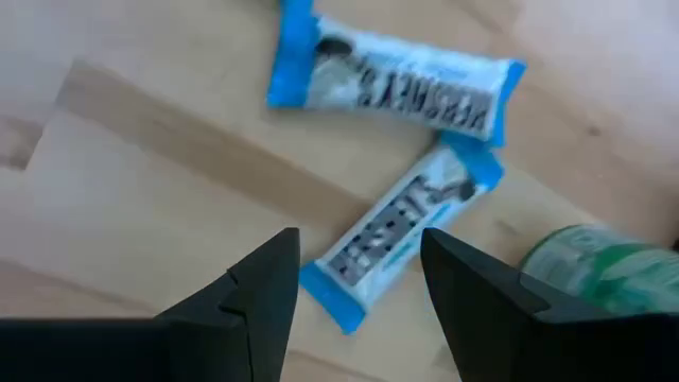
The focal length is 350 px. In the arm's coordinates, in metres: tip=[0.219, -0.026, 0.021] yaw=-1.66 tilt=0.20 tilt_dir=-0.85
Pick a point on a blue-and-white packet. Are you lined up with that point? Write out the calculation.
Blue-and-white packet: at (398, 239)
Spot straight below the gripper: (355, 221)
Gap right in the picture: about 0.017 m
Gap up in the picture: about -0.007 m
Picture right, in the arm's axes = (cos(yaw), sin(yaw)) = (cos(-1.66), sin(-1.66)) = (-0.089, -0.996)
Picture up, in the arm's axes = (-sin(yaw), cos(yaw)) = (0.996, -0.089)
Move = gap right * picture right + gap up * picture up = 0.017 * (-0.089, -0.996) + (-0.007) * (0.996, -0.089) = (-0.008, -0.016) m
New position = tip + move = (0.219, -0.026) + (-0.008, -0.016) = (0.211, -0.042) m
Length of the move = sqrt((-0.008)^2 + (-0.016)^2) = 0.018 m
Lined up (within 0.02 m)? 0.018 < 0.02, so yes
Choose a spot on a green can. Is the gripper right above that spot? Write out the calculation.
Green can: at (599, 264)
Spot straight below the gripper: (355, 221)
Gap right in the picture: about 0.089 m
Gap up in the picture: about -0.013 m
Picture right, in the arm's axes = (cos(yaw), sin(yaw)) = (cos(-1.66), sin(-1.66)) = (-0.089, -0.996)
Picture up, in the arm's axes = (-sin(yaw), cos(yaw)) = (0.996, -0.089)
Move = gap right * picture right + gap up * picture up = 0.089 * (-0.089, -0.996) + (-0.013) * (0.996, -0.089) = (-0.021, -0.087) m
New position = tip + move = (0.219, -0.026) + (-0.021, -0.087) = (0.198, -0.113) m
Length of the move = sqrt((-0.021)^2 + (-0.087)^2) = 0.089 m
Lined up (within 0.02 m)? 0.089 >= 0.02, so no
